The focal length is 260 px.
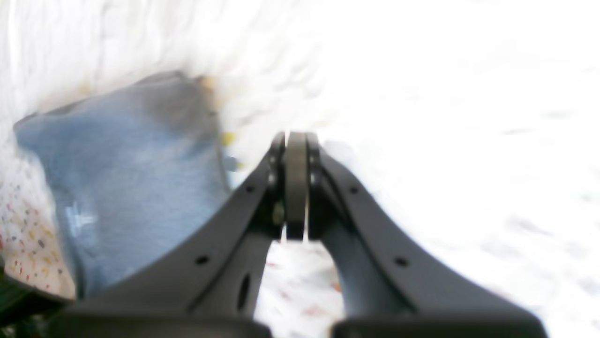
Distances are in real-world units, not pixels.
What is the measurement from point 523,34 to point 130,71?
0.281 m

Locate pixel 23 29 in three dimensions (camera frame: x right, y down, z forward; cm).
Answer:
(-26.6, -13.4, 24.0)

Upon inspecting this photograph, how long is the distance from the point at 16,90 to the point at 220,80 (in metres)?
0.255

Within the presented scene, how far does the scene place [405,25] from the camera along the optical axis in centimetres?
15.3

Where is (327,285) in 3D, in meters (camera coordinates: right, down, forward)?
(0.024, 0.104, 0.230)

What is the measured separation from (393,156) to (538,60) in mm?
93

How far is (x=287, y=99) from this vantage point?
0.188 meters

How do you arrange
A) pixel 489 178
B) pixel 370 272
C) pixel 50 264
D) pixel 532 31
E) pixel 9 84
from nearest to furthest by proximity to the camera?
pixel 370 272
pixel 532 31
pixel 489 178
pixel 9 84
pixel 50 264

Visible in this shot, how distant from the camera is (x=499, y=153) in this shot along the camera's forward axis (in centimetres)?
16.1

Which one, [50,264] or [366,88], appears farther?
[50,264]

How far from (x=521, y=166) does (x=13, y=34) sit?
44.7 cm

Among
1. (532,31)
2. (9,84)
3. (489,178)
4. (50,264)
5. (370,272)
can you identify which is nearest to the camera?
(370,272)

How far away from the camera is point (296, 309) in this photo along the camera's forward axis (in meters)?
0.249

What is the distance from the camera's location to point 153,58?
21.0 cm

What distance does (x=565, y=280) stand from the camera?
0.173 metres

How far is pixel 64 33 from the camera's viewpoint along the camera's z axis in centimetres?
22.7

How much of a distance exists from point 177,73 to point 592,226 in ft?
1.014

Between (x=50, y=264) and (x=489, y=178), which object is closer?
(x=489, y=178)

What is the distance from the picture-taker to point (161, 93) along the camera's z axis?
18.8 cm

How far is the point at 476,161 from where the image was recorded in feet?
0.544

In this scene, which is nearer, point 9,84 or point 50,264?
point 9,84

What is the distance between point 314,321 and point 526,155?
0.718 ft

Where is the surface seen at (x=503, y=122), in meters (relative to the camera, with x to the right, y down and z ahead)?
(0.123, -0.028, 0.154)
